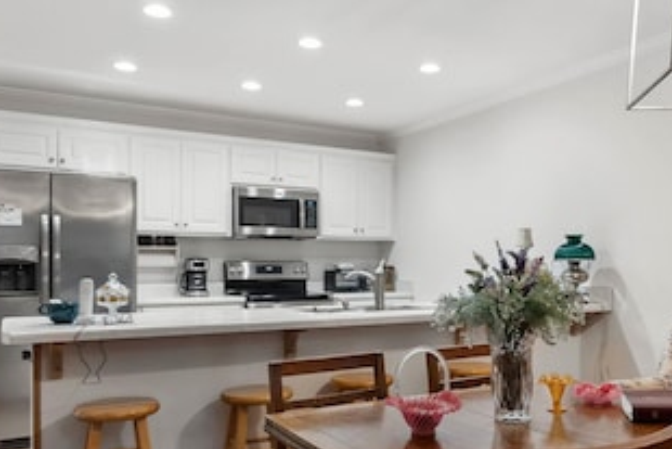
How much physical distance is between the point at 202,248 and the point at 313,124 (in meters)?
1.52

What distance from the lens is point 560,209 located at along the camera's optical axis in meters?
4.42

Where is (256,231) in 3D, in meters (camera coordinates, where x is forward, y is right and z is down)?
(5.80, -0.65, 0.07)

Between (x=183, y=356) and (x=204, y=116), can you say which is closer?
(x=183, y=356)

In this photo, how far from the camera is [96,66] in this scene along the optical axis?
184 inches

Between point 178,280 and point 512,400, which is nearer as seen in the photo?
point 512,400

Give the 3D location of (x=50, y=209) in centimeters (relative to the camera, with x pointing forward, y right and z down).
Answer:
(473, -189, -9)

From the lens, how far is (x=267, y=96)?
17.4 ft

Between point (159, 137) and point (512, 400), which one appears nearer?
point (512, 400)

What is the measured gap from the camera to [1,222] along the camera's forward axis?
458cm

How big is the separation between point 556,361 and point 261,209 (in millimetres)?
2883

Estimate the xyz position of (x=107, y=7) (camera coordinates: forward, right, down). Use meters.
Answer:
(3.61, -1.15, -1.11)

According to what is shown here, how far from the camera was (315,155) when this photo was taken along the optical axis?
6.12 m

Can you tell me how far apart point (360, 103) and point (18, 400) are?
3223 mm

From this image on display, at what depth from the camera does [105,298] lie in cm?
301

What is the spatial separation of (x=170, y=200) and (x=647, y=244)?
3.65m

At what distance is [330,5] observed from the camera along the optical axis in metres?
3.46

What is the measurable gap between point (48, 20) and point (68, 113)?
1.74 meters

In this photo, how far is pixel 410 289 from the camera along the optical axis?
6.09 metres

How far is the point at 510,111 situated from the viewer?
16.3 feet

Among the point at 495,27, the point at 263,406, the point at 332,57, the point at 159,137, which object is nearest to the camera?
the point at 263,406

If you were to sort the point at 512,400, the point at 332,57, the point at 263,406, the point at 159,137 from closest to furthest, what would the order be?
the point at 512,400, the point at 263,406, the point at 332,57, the point at 159,137

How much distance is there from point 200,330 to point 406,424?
1327mm
